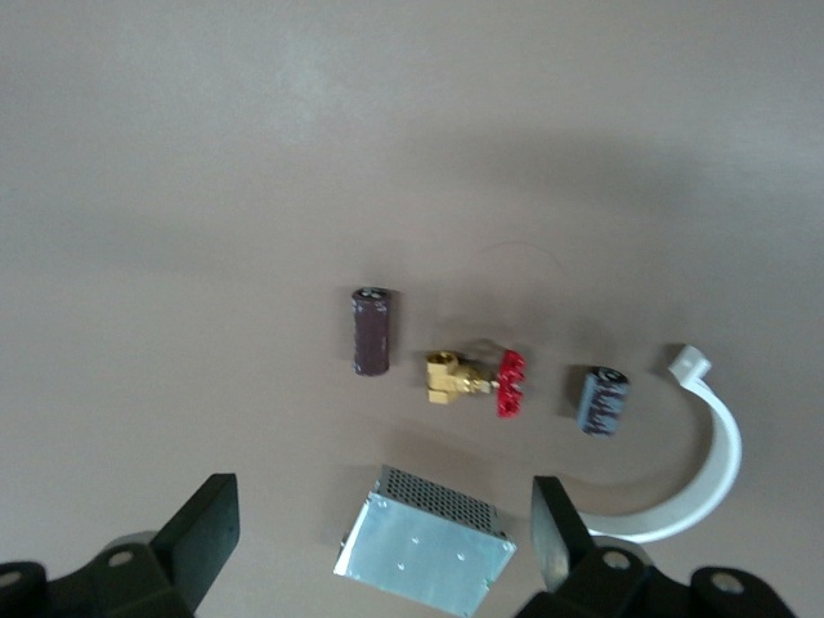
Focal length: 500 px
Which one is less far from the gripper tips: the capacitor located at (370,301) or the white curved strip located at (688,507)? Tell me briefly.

the capacitor

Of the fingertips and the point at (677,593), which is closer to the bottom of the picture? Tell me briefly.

The point at (677,593) is nearer the bottom of the picture than the fingertips.

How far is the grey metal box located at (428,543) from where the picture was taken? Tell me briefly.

The grey metal box located at (428,543) sits about 0.416 m away.

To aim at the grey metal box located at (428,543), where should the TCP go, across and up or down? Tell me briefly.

You'd go 0.020 m to the right and 0.151 m down.

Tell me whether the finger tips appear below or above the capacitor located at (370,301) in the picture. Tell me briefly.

The finger tips appear below the capacitor located at (370,301) in the picture.

